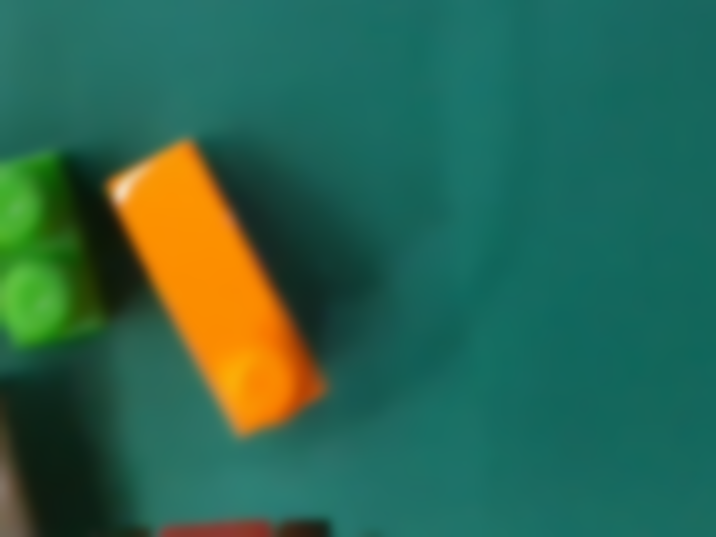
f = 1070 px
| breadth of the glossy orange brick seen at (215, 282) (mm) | 33 |
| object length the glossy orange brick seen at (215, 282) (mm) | 99 |
